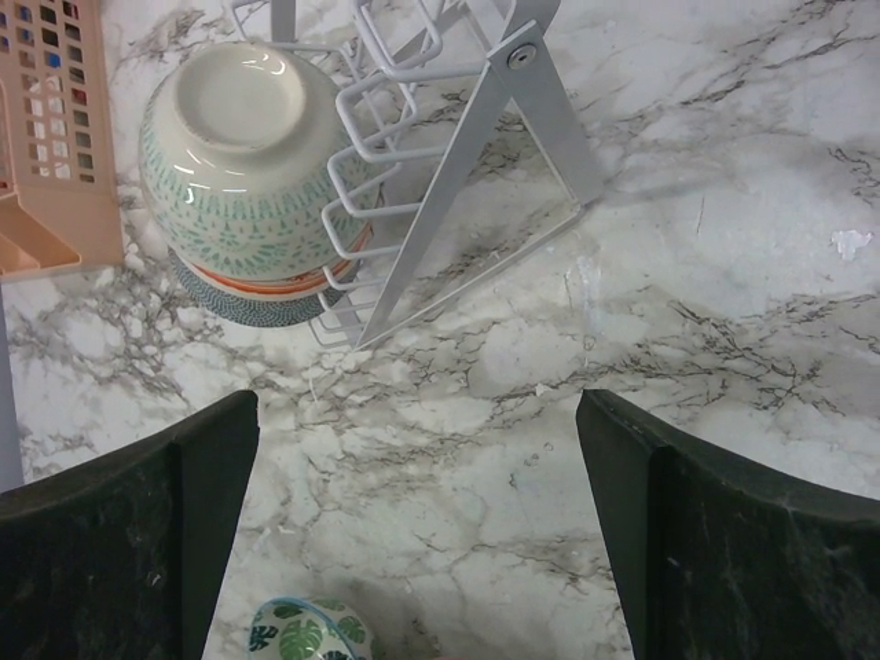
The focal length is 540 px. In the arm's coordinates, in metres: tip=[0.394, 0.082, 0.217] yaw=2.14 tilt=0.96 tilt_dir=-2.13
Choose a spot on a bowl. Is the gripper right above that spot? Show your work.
Bowl: at (242, 129)
Where the gripper would land: (599, 348)
Offset right in the image ≈ -0.099 m
Offset up in the image ≈ 0.096 m
Image right, in the arm's axes = (cos(yaw), sin(yaw)) = (cos(2.14), sin(2.14)) = (-0.539, 0.842)
Image up, in the arm's axes = (-sin(yaw), cos(yaw)) = (-0.842, -0.539)
Move = offset right · image right + offset up · image up = -0.099 · (-0.539, 0.842) + 0.096 · (-0.842, -0.539) = (-0.027, -0.135) m
Target = tip + move = (0.394, 0.082) + (-0.027, -0.135) = (0.367, -0.053) m
Length of the move = √((-0.027)² + (-0.135)²) = 0.138 m
Lined up (within 0.02 m)? 0.138 ≥ 0.02, so no
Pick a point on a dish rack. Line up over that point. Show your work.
Dish rack: at (514, 69)
Where the gripper would land: (599, 348)
Offset right in the image ≈ 0.025 m (measured in the arm's xy plane; from this camera angle, the point appears left of the landing spot)
Offset up in the image ≈ 0.087 m
Image right, in the arm's axes = (cos(yaw), sin(yaw)) = (cos(2.14), sin(2.14)) = (-0.539, 0.842)
Image up, in the arm's axes = (-sin(yaw), cos(yaw)) = (-0.842, -0.539)
Move = offset right · image right + offset up · image up = 0.025 · (-0.539, 0.842) + 0.087 · (-0.842, -0.539) = (-0.087, -0.026) m
Target = tip + move = (0.394, 0.082) + (-0.087, -0.026) = (0.307, 0.056) m
Length of the move = √((-0.087)² + (-0.026)²) = 0.091 m
Lined up to begin with (within 0.02 m)? 0.091 ≥ 0.02, so no
